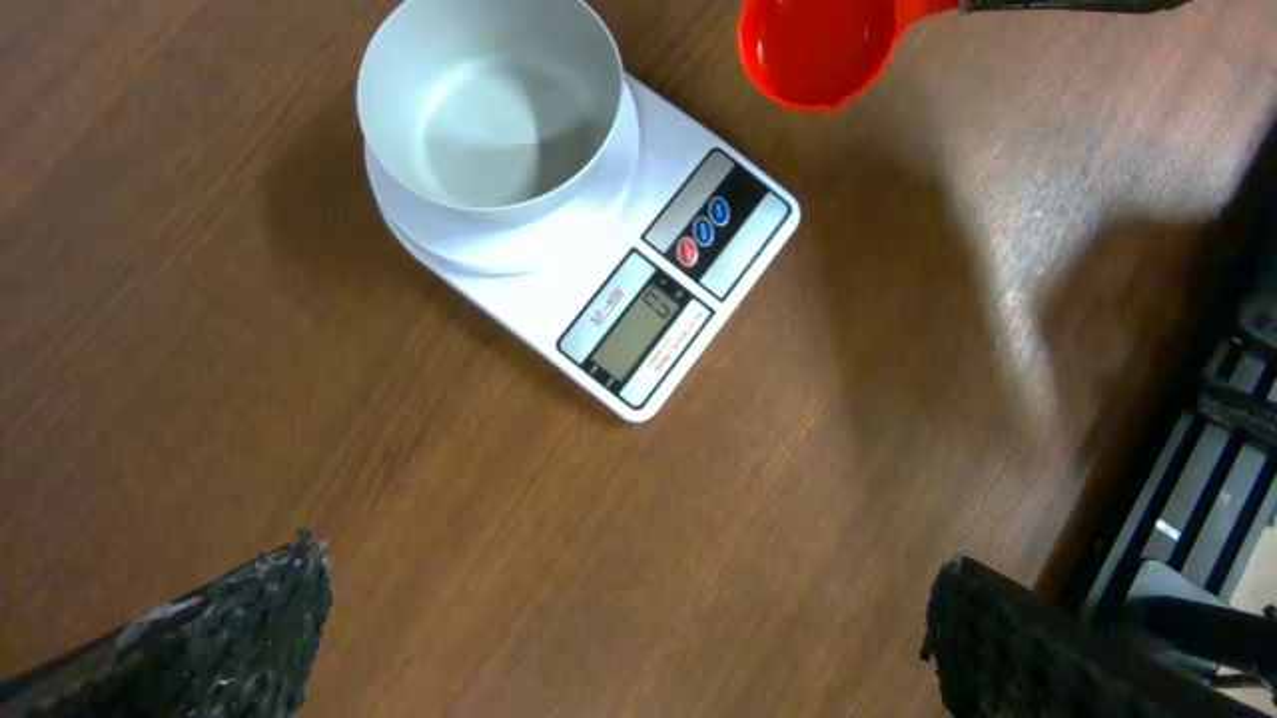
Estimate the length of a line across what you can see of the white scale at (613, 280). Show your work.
True size ≈ 15.1 cm
Edge pixels: (487, 314), (656, 96)
Size in pixels = sqrt((656 - 487)^2 + (314 - 96)^2) = 276 px
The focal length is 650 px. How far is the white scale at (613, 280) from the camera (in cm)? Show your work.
Depth = focal length * true size / size in pixels = 650 * 15.1 / 276 = 35.6 cm
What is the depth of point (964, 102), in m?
0.385
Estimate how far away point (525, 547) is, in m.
0.334
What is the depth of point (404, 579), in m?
0.330
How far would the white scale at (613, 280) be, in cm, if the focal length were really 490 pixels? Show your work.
Depth = focal length * true size / size in pixels = 490 * 15.1 / 276 = 26.8 cm
